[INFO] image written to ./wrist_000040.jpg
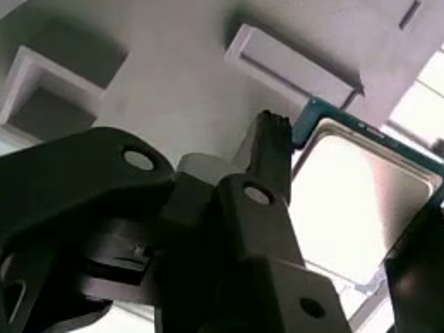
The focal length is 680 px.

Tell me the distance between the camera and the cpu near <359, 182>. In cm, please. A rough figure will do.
14 cm.
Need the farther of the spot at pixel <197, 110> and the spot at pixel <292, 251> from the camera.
The spot at pixel <197, 110>.
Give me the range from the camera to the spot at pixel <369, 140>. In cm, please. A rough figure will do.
14 cm.
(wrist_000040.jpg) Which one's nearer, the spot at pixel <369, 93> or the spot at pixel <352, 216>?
The spot at pixel <352, 216>.
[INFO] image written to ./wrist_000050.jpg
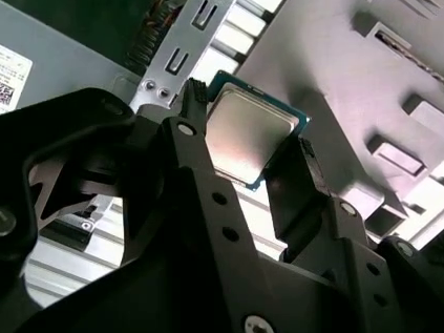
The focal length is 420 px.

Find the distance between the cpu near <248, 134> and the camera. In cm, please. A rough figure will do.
14 cm.
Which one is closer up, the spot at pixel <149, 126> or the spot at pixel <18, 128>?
The spot at pixel <18, 128>.
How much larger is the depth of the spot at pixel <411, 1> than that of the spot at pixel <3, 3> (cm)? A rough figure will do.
13 cm.
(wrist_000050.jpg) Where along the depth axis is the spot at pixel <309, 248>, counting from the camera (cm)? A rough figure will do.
12 cm.
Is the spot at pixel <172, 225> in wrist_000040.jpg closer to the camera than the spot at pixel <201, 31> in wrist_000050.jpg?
Yes.
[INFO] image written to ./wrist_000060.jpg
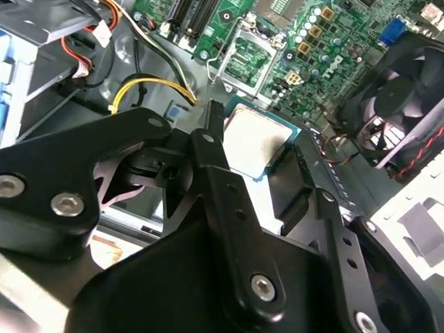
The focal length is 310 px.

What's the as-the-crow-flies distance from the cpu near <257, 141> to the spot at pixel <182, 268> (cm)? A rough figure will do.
9 cm.
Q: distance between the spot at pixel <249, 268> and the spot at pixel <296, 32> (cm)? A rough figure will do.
29 cm.
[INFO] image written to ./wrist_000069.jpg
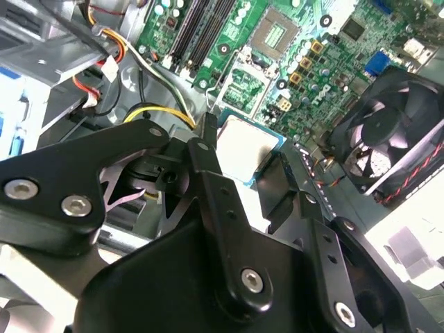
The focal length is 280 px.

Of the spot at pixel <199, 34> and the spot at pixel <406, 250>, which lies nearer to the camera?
The spot at pixel <199, 34>.
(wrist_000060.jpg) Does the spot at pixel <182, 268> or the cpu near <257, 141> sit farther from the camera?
The cpu near <257, 141>.
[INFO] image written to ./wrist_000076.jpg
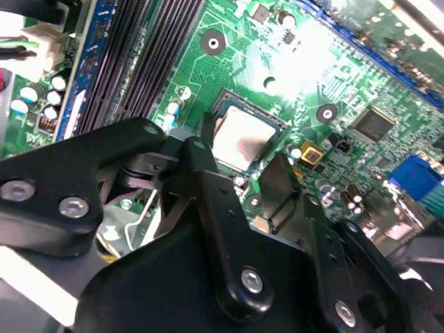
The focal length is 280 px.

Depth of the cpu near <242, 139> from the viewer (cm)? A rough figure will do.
16 cm.
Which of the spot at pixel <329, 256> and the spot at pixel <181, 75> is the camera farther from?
The spot at pixel <181, 75>.
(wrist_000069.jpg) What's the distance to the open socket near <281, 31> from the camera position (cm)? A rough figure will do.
28 cm.
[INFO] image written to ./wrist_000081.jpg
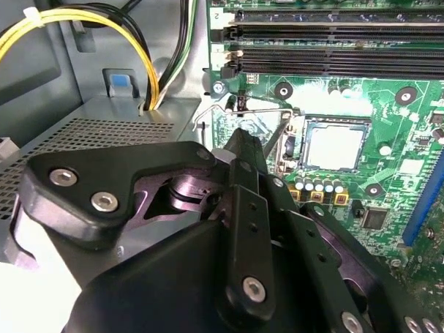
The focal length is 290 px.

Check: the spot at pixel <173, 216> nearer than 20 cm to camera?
Yes.
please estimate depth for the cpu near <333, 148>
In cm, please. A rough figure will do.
20 cm.
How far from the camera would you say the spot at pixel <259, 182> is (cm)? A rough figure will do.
13 cm.
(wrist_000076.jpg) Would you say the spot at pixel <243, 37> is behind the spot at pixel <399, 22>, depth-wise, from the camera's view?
Yes.
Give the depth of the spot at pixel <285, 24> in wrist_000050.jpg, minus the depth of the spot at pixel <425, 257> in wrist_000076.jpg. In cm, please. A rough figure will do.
19 cm.
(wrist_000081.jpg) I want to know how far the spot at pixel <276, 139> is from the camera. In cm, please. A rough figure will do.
20 cm.
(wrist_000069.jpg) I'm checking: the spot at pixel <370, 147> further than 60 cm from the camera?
No.
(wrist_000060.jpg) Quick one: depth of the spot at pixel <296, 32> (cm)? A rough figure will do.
30 cm.
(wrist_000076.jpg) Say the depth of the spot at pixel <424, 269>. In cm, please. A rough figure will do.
14 cm.
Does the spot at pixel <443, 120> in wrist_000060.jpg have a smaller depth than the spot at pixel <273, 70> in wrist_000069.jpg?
Yes.
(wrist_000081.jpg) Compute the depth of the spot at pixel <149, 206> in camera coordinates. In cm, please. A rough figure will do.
11 cm.
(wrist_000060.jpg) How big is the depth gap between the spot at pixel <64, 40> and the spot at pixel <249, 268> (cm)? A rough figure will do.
17 cm.
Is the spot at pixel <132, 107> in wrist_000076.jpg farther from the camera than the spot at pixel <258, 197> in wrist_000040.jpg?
Yes.
